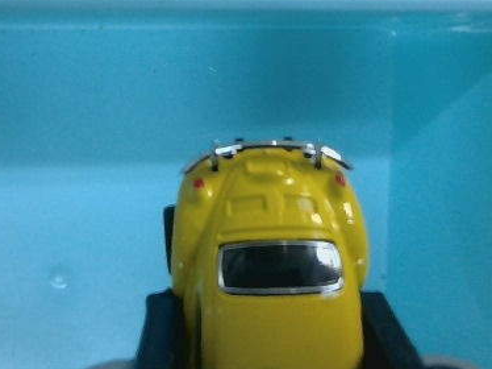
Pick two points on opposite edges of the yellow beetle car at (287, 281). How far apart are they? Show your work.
Real span ≈ 4.6 cm
Edges: (171, 281), (365, 281)
Apparent span = 365 − 171 = 194 px
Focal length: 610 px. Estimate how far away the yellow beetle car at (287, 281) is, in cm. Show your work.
Distance from the camera = focal length × real span / apparent span = 610 × 4.6 / 194 = 14.5 cm
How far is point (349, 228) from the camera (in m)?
0.143
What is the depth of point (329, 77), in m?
0.268
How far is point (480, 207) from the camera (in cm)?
21.6
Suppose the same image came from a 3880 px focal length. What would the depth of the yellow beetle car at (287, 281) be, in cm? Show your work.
Distance from the camera = focal length × real span / apparent span = 3880 × 4.6 / 194 = 92.0 cm
